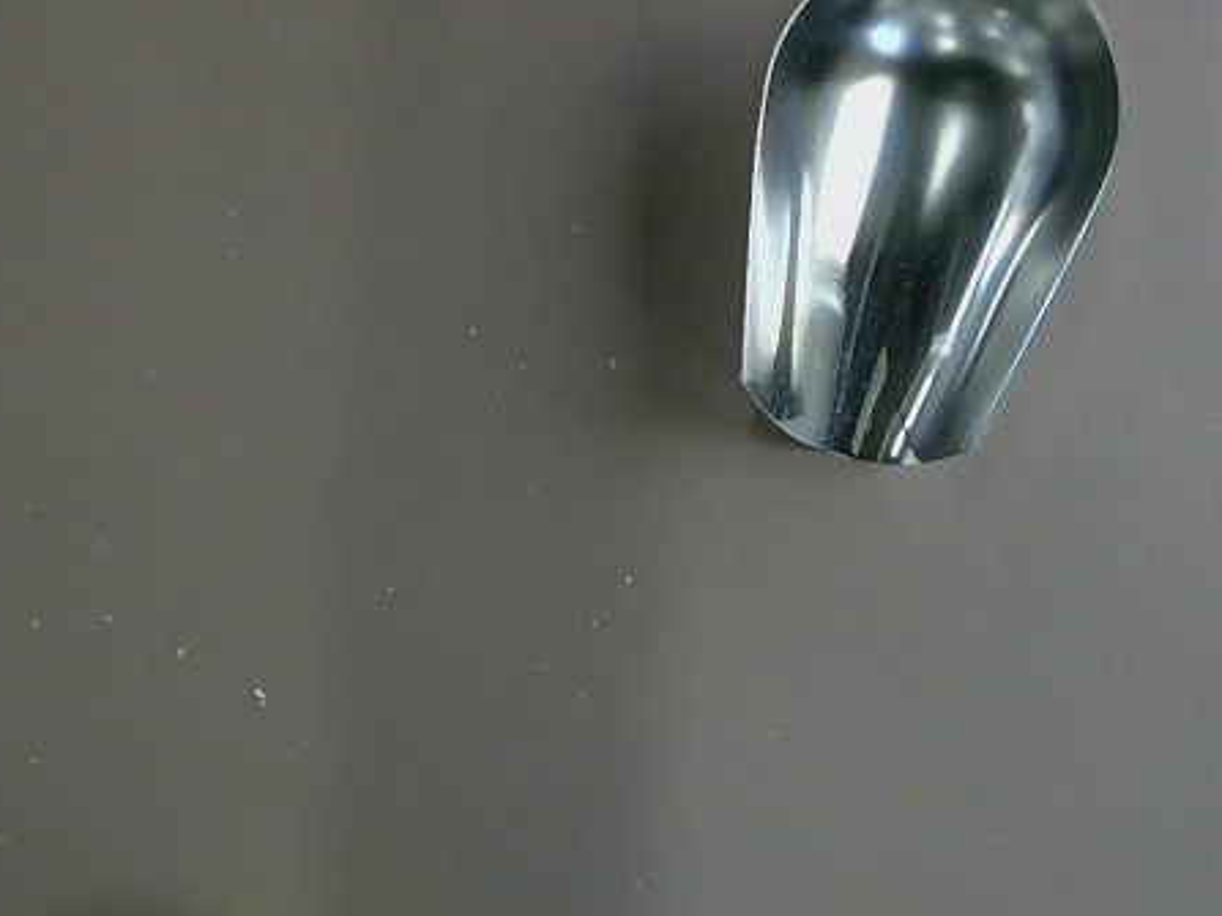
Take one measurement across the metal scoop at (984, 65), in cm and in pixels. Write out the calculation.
Physical span ≈ 9.1 cm
Opposite edges: (783, 35), (1116, 85)
Apparent span = √((1116 - 783)² + (85 - 35)²) = 337 px
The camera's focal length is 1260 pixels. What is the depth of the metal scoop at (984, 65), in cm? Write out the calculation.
Distance = focal length · physical span / apparent span = 1260 · 9.1 / 337 = 34.0 cm
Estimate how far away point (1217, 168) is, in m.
0.377
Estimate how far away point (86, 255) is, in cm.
38.5
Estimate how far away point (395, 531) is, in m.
0.375
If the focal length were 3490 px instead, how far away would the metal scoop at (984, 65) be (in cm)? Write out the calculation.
Distance = focal length · physical span / apparent span = 3490 · 9.1 / 337 = 94.2 cm
